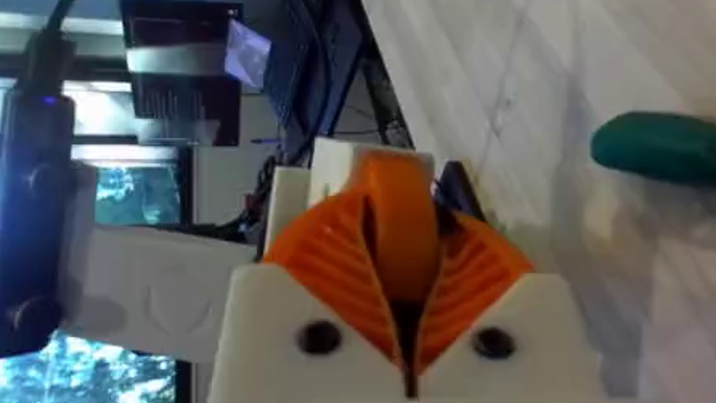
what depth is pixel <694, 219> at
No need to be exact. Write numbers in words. Twenty-six centimetres
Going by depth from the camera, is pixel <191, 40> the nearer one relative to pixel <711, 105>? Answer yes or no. No
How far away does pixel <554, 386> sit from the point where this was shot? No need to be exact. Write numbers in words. Twelve centimetres
